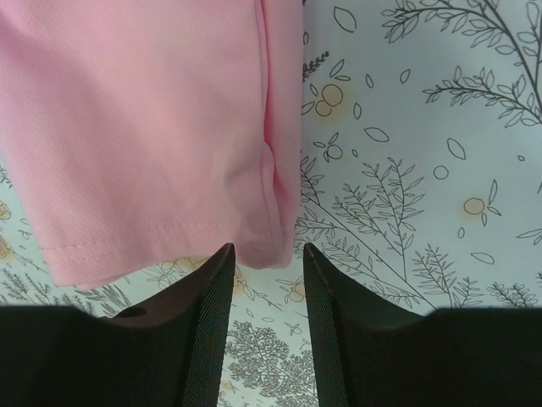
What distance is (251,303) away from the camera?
0.678 feet

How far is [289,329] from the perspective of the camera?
0.694ft

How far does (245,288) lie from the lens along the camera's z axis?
0.20m

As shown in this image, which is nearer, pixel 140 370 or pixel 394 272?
pixel 140 370

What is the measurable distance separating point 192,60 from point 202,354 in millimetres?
100

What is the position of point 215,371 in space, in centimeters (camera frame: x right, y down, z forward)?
(-1.6, 4.8, 9.7)

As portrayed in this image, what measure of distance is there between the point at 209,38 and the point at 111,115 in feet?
0.18

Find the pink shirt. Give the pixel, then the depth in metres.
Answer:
[144,110], 0.139 metres

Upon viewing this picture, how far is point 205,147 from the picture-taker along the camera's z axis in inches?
5.52

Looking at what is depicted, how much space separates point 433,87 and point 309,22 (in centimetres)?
5.2

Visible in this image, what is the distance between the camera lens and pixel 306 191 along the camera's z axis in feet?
0.52

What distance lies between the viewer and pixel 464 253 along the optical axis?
0.16m

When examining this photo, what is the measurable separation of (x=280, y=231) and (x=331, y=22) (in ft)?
0.29

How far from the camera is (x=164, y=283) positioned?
216mm

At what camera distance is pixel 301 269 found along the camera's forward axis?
0.603ft

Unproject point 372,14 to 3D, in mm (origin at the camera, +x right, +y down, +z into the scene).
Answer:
(35, -67, 115)

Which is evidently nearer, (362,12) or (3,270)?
(362,12)
